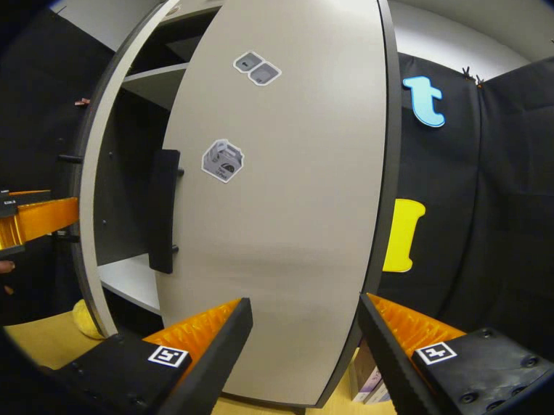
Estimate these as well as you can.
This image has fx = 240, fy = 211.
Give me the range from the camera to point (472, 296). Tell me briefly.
Point (472, 296) sits 64.3cm from the camera.
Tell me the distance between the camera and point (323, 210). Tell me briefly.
Looking through the camera, point (323, 210) is about 22.4cm away.
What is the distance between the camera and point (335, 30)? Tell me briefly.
Looking through the camera, point (335, 30) is about 20.3cm away.
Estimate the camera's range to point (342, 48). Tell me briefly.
The camera is separated from point (342, 48) by 20.5cm.
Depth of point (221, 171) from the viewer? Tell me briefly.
The distance between the lens and point (221, 171) is 23.7cm.
